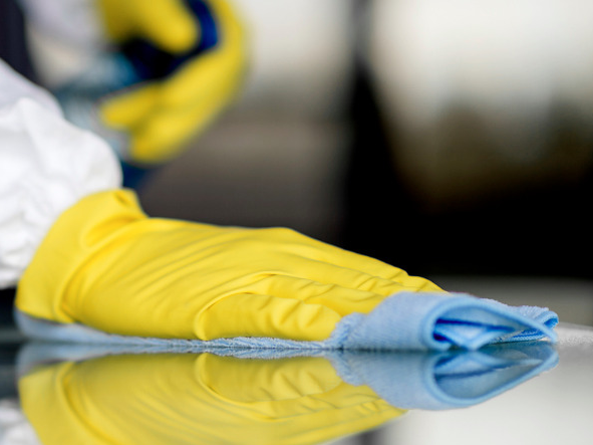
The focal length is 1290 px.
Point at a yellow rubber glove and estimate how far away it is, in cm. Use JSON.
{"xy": [196, 277], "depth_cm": 62.4}
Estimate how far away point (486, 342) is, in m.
0.553
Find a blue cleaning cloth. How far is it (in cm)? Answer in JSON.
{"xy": [364, 328], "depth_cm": 55.0}
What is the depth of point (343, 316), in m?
0.565
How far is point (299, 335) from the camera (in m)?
0.565
